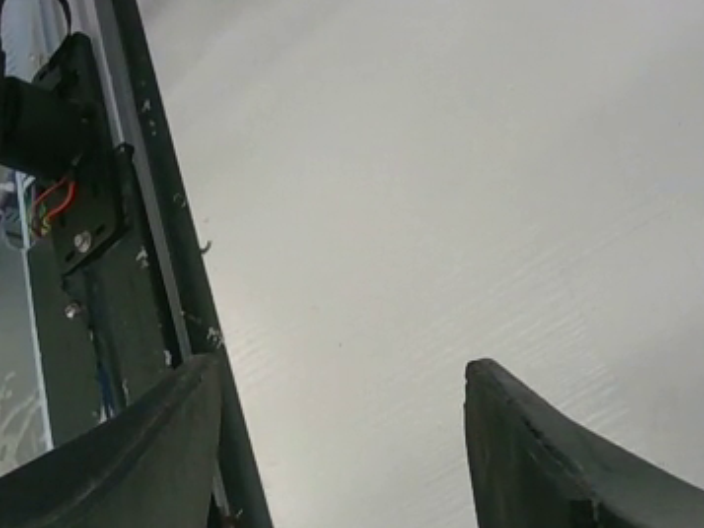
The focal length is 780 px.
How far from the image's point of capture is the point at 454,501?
33.9 cm

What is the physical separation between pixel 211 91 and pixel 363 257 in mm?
183

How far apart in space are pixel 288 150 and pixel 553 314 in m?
0.193

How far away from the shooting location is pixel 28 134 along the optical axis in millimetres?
529

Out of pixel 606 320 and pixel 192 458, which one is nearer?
pixel 192 458

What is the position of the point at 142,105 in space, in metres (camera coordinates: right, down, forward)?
(-0.151, -0.115, 0.559)

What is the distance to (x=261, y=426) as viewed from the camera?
1.366 feet

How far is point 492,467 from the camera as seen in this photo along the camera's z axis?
0.394ft

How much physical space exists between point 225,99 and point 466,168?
19.3 cm

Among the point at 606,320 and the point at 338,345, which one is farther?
the point at 338,345

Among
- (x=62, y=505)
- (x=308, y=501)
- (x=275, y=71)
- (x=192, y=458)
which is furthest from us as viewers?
(x=275, y=71)

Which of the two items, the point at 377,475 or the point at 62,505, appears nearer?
the point at 62,505

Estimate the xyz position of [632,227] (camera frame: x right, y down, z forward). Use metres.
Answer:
(0.116, -0.015, 0.321)

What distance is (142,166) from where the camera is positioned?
540 millimetres

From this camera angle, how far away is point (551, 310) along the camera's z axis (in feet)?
1.097

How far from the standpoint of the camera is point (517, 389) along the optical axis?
12.3 cm

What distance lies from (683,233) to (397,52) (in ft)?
0.610

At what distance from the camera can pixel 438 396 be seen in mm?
356

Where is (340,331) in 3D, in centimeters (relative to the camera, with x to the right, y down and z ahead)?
(-0.6, 3.5, 39.9)

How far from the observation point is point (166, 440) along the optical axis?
0.341ft

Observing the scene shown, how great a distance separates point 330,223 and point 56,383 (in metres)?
0.245

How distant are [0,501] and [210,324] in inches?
15.46

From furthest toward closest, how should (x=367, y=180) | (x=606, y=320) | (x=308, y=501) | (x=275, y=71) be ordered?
(x=275, y=71) → (x=367, y=180) → (x=308, y=501) → (x=606, y=320)
